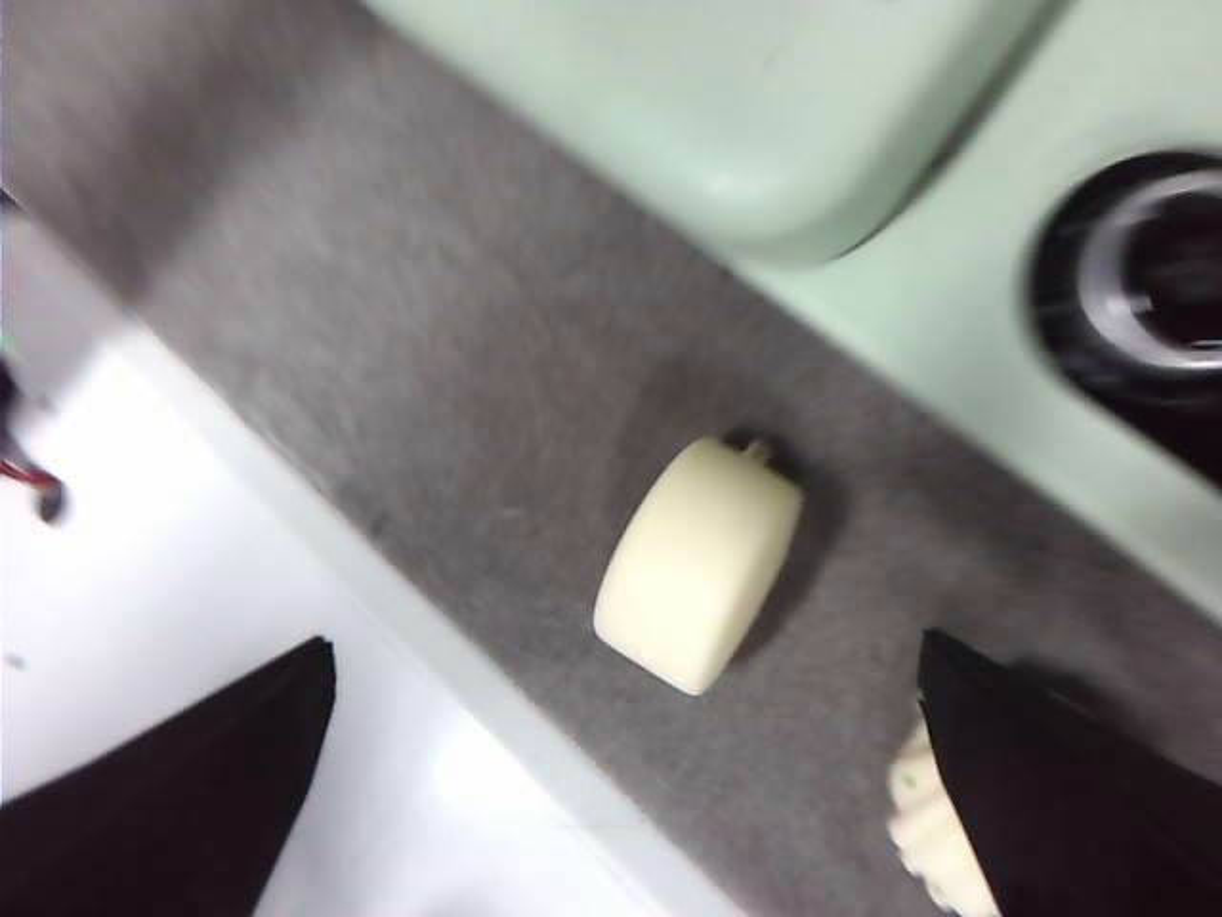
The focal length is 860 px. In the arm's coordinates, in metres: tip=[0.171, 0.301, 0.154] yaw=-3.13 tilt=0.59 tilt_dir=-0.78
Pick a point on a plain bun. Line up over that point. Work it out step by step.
Plain bun: pixel (697, 564)
Where the gripper would land: (823, 581)
Offset right in the image: about -0.023 m
Offset up in the image: about 0.006 m
Image right, in the arm's axes = (cos(yaw), sin(yaw)) = (cos(-3.13), sin(-3.13)) = (-1.000, -0.012)
Image up, in the arm's axes = (-sin(yaw), cos(yaw)) = (0.012, -1.000)
Move = offset right * image right + offset up * image up = -0.023 * (-1.000, -0.012) + 0.006 * (0.012, -1.000) = (0.023, -0.006) m
New position = tip + move = (0.171, 0.301) + (0.023, -0.006) = (0.194, 0.295) m
Length of the move = sqrt(0.023^2 + (-0.006)^2) = 0.024 m
Lined up already (within 0.02 m)? 0.024 >= 0.02, so no
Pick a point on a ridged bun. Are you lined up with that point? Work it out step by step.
Ridged bun: pixel (936, 828)
Where the gripper would land: (823, 581)
Offset right in the image: about 0.030 m
Offset up in the image: about -0.057 m
Image right, in the arm's axes = (cos(yaw), sin(yaw)) = (cos(-3.13), sin(-3.13)) = (-1.000, -0.012)
Image up, in the arm's axes = (-sin(yaw), cos(yaw)) = (0.012, -1.000)
Move = offset right * image right + offset up * image up = 0.030 * (-1.000, -0.012) + (-0.057) * (0.012, -1.000) = (-0.031, 0.057) m
New position = tip + move = (0.171, 0.301) + (-0.031, 0.057) = (0.140, 0.358) m
Length of the move = sqrt((-0.031)^2 + 0.057^2) = 0.065 m
Lined up (within 0.02 m)? 0.065 >= 0.02, so no
